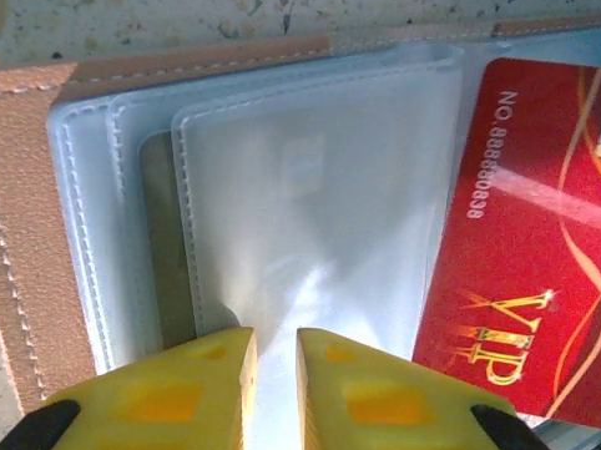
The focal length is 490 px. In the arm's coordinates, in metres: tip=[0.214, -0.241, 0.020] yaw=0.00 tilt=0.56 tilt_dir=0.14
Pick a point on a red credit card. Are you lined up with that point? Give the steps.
Red credit card: pixel (550, 272)
Going straight down, the gripper lands at: (265, 344)
Offset right in the picture ≈ 0.058 m
Offset up in the picture ≈ 0.008 m
Picture right, in the arm's axes = (cos(yaw), sin(yaw)) = (cos(0.00), sin(0.00)) = (1.000, 0.000)
Picture up, in the arm's axes = (-sin(yaw), cos(yaw)) = (0.000, 1.000)
Move = offset right × picture right + offset up × picture up = 0.058 × (1.000, 0.000) + 0.008 × (0.000, 1.000) = (0.058, 0.008) m
New position = tip + move = (0.214, -0.241) + (0.058, 0.008) = (0.272, -0.233) m
Length of the move = √(0.058² + 0.008²) = 0.059 m
Lined up (within 0.02 m)? 0.059 ≥ 0.02, so no
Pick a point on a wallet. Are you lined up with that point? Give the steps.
Wallet: pixel (160, 200)
Going straight down, the gripper lands at: (265, 344)
Offset right in the picture ≈ -0.018 m
Offset up in the picture ≈ 0.036 m
Picture right, in the arm's axes = (cos(yaw), sin(yaw)) = (cos(0.00), sin(0.00)) = (1.000, 0.000)
Picture up, in the arm's axes = (-sin(yaw), cos(yaw)) = (0.000, 1.000)
Move = offset right × picture right + offset up × picture up = -0.018 × (1.000, 0.000) + 0.036 × (0.000, 1.000) = (-0.018, 0.036) m
New position = tip + move = (0.214, -0.241) + (-0.018, 0.036) = (0.196, -0.205) m
Length of the move = √((-0.018)² + 0.036²) = 0.040 m
Lined up (within 0.02 m)? 0.040 ≥ 0.02, so no
